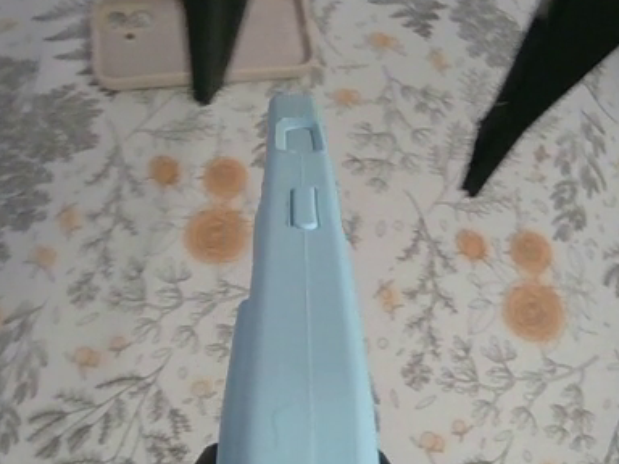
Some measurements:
Need to know the nearer one: the surface at (465, 324) or the surface at (334, 290). surface at (334, 290)
Estimate the true distance between the surface at (68, 419) and the surface at (448, 445). (Unit: m) 0.215
Tell me the distance from the viewpoint to the surface at (448, 445). (Unit: m) 0.402
distance camera the surface at (68, 419)
(Unit: m) 0.380
From this vantage point, how far off is the surface at (33, 384) in m? 0.386
